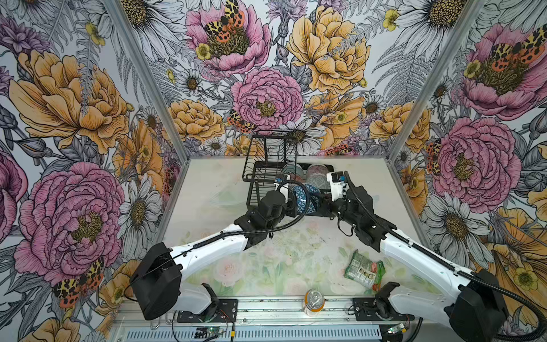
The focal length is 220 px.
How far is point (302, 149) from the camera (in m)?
1.245
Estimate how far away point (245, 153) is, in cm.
126.9
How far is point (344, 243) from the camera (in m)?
0.922
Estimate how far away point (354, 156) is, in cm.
129.4
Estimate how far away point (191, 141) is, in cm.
119.8
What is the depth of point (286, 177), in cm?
69.6
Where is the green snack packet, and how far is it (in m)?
(368, 273), 0.805 m
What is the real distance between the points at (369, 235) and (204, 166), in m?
0.934
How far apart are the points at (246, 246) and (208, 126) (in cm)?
75.7
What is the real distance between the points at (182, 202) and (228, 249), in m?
0.624
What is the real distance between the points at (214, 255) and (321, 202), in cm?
36.7
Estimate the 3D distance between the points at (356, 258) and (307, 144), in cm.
63.8
